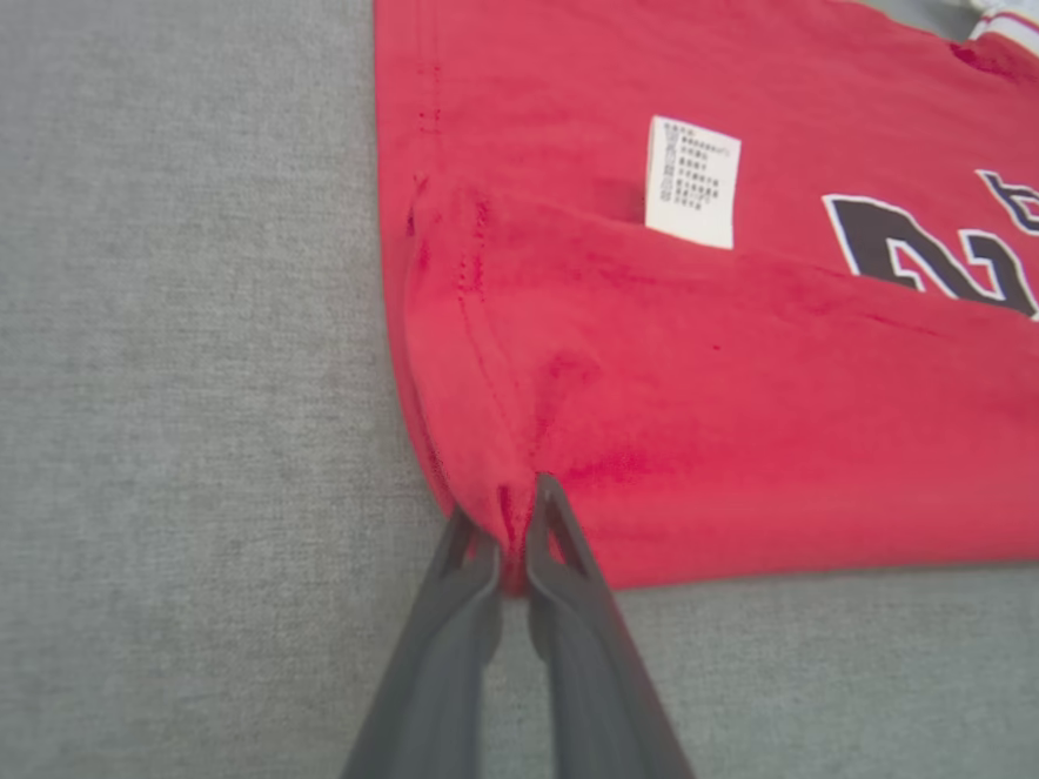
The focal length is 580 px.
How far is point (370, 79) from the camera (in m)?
0.17
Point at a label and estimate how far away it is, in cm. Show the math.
Position in the image: (695, 154)
Edges: (687, 238), (696, 126)
Apparent size = √((696 − 687)² + (238 − 126)²) = 112 px
Actual size ≈ 2.7 cm
Distance from the camera = focal length × actual size ÷ apparent size = 580 × 2.7 ÷ 112 = 14.0 cm
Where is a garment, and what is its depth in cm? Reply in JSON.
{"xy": [893, 385], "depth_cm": 15.3}
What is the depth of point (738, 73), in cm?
19.9
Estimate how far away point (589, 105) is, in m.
0.17
